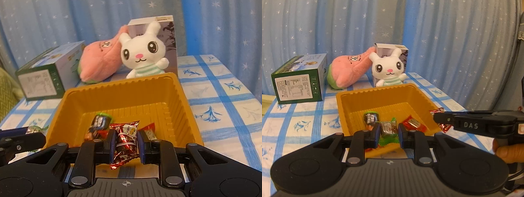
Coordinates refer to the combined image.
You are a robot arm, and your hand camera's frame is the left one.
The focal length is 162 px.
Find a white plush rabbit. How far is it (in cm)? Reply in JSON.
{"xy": [144, 51], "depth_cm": 38.8}
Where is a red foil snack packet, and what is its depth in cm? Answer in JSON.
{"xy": [125, 139], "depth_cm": 13.2}
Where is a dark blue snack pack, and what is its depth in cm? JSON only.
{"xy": [98, 123], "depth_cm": 34.6}
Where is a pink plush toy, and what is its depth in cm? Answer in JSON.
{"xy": [100, 58], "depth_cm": 50.1}
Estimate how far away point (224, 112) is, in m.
0.32
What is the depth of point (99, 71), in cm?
49.5
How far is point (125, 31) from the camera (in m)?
0.46
